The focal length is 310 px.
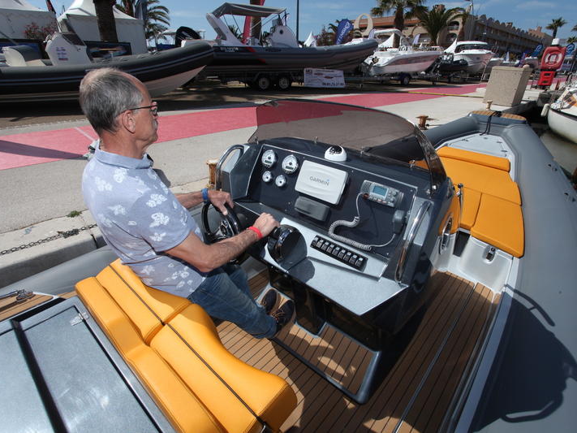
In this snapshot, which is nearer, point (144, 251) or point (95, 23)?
point (144, 251)

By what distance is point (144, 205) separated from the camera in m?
1.10

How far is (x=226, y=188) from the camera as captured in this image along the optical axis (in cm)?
222

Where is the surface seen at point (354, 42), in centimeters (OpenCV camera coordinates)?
(343, -903, 1586)

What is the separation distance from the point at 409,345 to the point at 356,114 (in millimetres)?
1530

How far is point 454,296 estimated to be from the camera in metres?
2.41

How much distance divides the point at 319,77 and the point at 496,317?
13746 millimetres

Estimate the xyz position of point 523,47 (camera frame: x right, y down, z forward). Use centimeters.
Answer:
(4379, -3151, 5665)

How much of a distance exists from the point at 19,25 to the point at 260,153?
20057 mm

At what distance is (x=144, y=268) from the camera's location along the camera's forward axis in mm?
1313

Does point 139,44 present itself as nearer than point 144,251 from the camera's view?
No

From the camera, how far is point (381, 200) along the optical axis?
1.65 m

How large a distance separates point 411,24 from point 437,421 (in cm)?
5548

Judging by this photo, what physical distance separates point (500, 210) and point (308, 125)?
71.0 inches

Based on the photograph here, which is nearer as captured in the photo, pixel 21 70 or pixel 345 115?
pixel 345 115

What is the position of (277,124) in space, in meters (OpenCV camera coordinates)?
(-0.08, -0.68, 2.28)

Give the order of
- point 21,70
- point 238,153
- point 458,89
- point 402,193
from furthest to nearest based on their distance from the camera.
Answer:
1. point 458,89
2. point 21,70
3. point 238,153
4. point 402,193

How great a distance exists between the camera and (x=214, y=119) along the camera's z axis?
7232 millimetres

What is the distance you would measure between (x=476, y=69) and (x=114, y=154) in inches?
1080

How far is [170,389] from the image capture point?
0.98m

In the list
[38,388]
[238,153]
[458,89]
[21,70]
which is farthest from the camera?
[458,89]

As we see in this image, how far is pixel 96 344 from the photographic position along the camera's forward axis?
1098 millimetres

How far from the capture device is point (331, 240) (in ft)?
5.92
